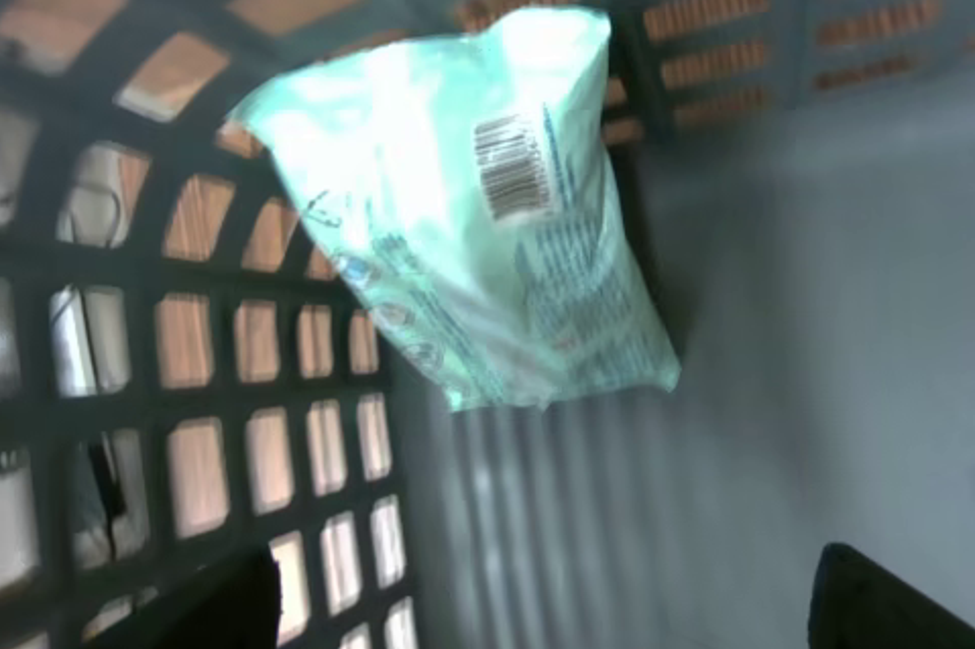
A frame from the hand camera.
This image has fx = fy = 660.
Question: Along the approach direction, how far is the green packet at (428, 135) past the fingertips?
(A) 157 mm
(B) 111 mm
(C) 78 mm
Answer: C

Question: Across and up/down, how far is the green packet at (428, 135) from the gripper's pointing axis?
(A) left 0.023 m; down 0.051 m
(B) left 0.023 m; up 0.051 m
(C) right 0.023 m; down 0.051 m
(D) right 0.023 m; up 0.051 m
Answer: B

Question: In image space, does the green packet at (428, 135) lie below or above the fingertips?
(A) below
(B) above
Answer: B

